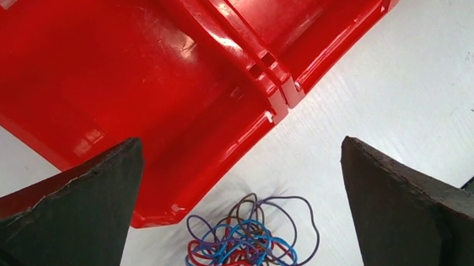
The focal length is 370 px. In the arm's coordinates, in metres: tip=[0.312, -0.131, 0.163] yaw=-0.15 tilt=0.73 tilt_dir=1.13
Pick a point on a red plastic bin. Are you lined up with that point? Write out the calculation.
Red plastic bin: pixel (159, 30)
Spot straight below the gripper: (201, 90)
Offset right in the image ~ -0.030 m
Offset up in the image ~ 0.046 m
Image right, in the arm's axes = (cos(yaw), sin(yaw)) = (cos(-0.15), sin(-0.15)) = (0.989, -0.149)
Image up, in the arm's axes = (-sin(yaw), cos(yaw)) = (0.149, 0.989)
Move = offset right * image right + offset up * image up = -0.030 * (0.989, -0.149) + 0.046 * (0.149, 0.989) = (-0.023, 0.050) m
New position = tip + move = (0.312, -0.131) + (-0.023, 0.050) = (0.289, -0.081) m
Length of the move = sqrt((-0.023)**2 + 0.050**2) = 0.055 m
Lined up (within 0.02 m)? 0.055 >= 0.02, so no
